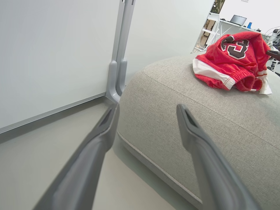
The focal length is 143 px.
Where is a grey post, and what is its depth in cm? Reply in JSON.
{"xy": [120, 58], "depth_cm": 65.4}
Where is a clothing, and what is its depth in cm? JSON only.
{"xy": [231, 67], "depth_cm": 31.3}
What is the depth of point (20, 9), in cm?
30.4
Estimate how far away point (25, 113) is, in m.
0.43
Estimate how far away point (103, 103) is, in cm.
72.7
